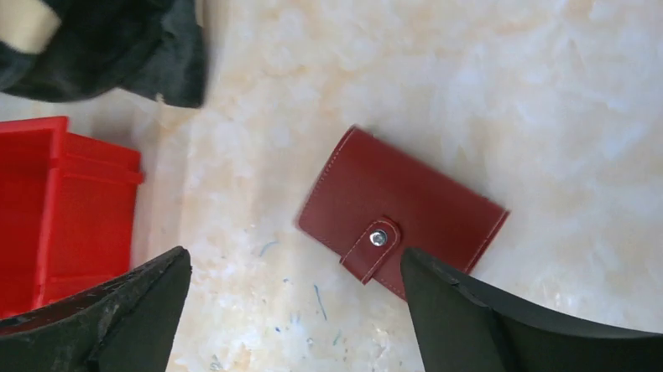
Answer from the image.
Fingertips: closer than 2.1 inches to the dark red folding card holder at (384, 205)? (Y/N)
N

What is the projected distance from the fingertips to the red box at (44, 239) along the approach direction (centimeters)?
roughly 6.3 centimeters

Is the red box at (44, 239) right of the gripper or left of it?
left

